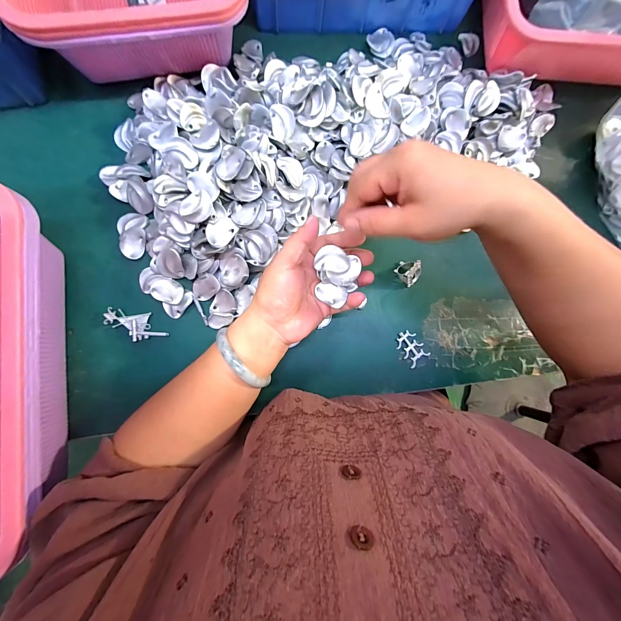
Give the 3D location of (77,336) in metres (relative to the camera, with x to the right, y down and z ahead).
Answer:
(-0.249, 0.028, 0.300)

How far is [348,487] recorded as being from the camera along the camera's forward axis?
0.18 meters

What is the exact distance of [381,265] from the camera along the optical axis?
34.0 centimetres

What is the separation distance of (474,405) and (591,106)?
948 millimetres

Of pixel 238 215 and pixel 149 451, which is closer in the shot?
pixel 149 451

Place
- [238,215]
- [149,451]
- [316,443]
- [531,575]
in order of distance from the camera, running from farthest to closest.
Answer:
[238,215]
[149,451]
[316,443]
[531,575]

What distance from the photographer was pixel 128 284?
1.006 ft

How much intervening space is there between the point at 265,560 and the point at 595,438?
0.24 metres

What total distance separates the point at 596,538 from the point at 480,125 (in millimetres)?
387

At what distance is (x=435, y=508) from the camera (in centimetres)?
17.0

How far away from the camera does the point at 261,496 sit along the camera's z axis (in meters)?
0.17

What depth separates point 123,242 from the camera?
0.31 m

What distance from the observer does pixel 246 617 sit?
0.425 feet

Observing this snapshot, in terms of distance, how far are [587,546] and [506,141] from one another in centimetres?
38.9

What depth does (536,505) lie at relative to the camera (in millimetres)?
161

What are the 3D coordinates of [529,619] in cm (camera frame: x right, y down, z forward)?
(10.0, 14.1, 12.8)

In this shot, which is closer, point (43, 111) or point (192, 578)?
point (192, 578)

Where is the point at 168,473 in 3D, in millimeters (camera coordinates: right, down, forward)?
(-108, 125, 215)

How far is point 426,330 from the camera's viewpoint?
13.19 inches

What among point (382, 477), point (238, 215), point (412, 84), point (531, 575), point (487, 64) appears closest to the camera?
point (531, 575)

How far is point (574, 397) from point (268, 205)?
1.107 ft

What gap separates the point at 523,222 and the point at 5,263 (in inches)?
14.79

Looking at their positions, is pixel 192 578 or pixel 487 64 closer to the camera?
pixel 192 578
